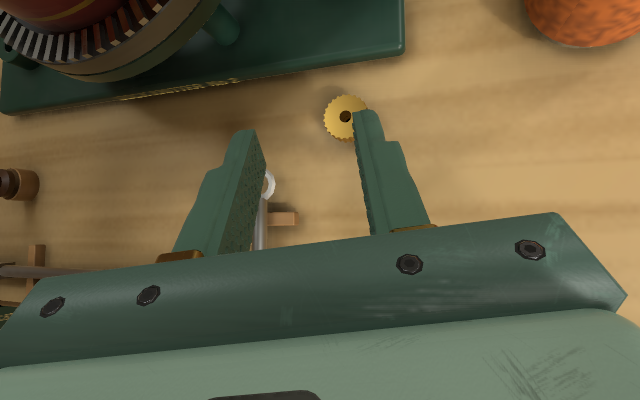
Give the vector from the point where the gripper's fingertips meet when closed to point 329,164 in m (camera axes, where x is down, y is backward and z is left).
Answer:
(0.006, -0.047, -0.011)

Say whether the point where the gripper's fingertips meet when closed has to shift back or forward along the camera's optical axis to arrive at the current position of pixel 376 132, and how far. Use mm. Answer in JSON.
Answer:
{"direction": "back", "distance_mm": 26}

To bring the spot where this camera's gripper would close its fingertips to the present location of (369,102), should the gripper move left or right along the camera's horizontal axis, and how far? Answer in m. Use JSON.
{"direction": "right", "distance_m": 0.034}

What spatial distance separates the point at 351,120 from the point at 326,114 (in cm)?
1.5

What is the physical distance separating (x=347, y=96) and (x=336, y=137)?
0.023 m

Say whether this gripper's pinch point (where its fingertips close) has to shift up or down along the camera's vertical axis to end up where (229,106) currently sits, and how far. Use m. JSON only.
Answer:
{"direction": "up", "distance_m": 0.035}

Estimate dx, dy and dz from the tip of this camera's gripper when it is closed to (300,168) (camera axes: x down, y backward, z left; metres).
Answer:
(0.008, -0.053, 0.006)

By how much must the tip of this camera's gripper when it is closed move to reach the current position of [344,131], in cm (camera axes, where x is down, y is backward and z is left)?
(-1.0, -3.1, -1.9)

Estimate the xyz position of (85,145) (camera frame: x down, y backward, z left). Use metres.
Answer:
(-0.043, -0.260, 0.183)

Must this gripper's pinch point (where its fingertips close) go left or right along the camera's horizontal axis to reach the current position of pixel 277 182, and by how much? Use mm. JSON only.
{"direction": "left", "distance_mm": 21}

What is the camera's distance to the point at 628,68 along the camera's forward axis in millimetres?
155

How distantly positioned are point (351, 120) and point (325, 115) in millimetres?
15

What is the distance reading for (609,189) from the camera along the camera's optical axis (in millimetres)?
154

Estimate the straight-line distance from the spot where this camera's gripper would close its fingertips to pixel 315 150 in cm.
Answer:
5.1

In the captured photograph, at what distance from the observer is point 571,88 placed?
0.162m

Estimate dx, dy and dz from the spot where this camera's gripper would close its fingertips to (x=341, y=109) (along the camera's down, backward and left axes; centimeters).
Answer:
(-2.2, -3.2, -1.8)

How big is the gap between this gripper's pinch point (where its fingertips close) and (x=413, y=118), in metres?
0.069

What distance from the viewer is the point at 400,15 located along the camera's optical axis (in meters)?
0.179

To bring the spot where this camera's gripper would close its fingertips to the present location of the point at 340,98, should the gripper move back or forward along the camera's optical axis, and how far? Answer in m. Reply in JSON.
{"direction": "forward", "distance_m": 0.033}

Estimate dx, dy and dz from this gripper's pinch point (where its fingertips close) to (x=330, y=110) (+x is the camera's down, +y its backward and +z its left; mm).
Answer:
(-22, -34, -12)
